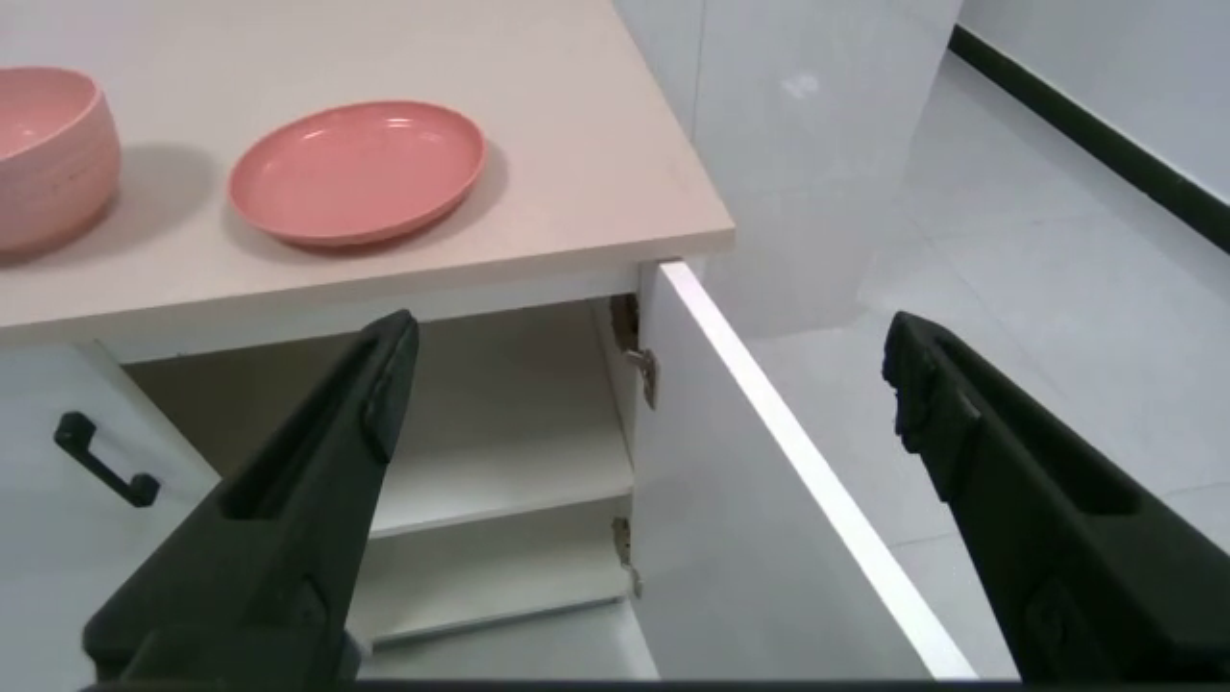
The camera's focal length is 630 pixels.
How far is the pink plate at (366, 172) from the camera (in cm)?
40.9
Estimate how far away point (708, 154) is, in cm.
106.5
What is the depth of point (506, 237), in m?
0.391
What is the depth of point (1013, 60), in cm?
182.5
